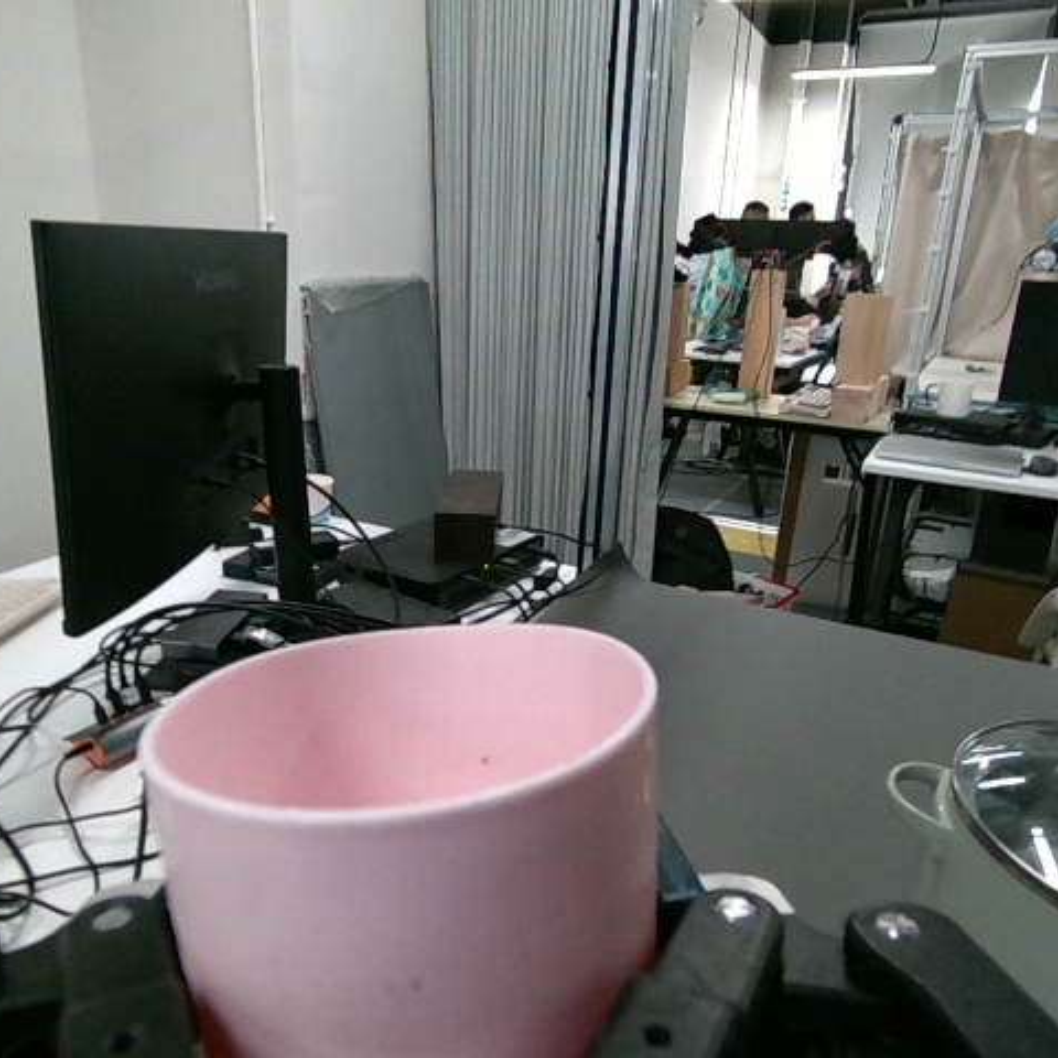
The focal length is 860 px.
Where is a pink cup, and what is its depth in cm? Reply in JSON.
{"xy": [404, 816], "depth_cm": 8.5}
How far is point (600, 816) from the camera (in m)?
0.095
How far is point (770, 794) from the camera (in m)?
0.748
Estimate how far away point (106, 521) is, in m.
0.702
